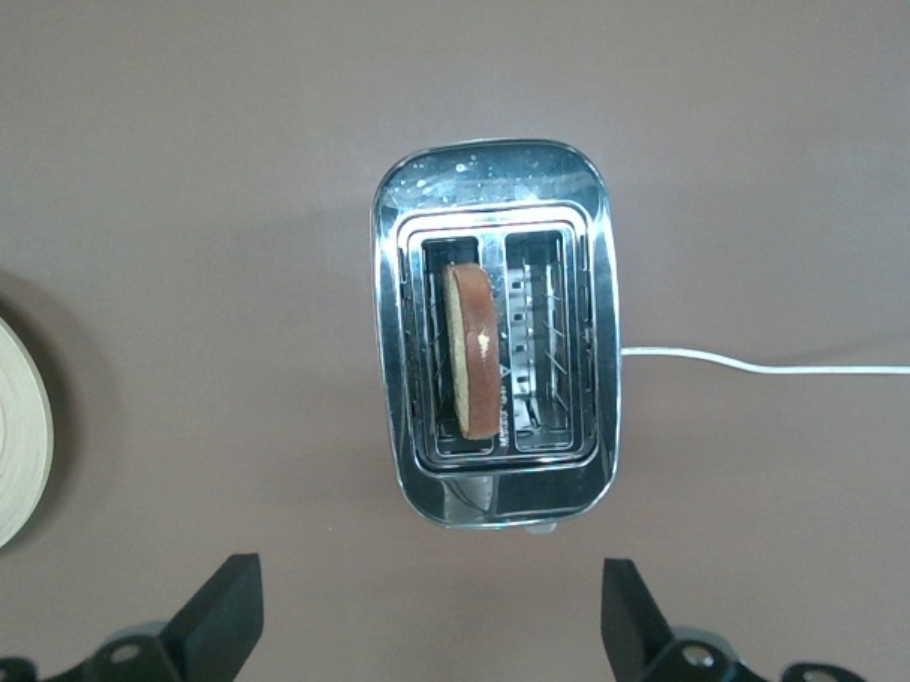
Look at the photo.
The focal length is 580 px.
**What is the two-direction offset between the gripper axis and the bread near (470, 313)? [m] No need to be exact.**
right by 0.01, up by 0.07

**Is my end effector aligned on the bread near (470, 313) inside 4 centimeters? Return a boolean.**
false

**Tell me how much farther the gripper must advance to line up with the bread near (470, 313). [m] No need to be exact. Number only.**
0.16

